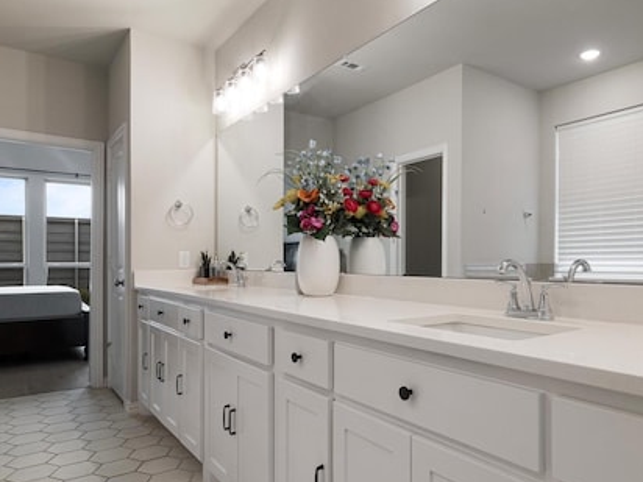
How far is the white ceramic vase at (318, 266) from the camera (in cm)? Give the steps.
Edge pixels: (314, 237), (314, 296)
Actual size ≈ 26.1 cm
Apparent size = 296 − 237 = 59 px
Focal length ≈ 500 px
Distance = focal length × actual size ÷ apparent size = 500 × 26.1 ÷ 59 = 221.2 cm
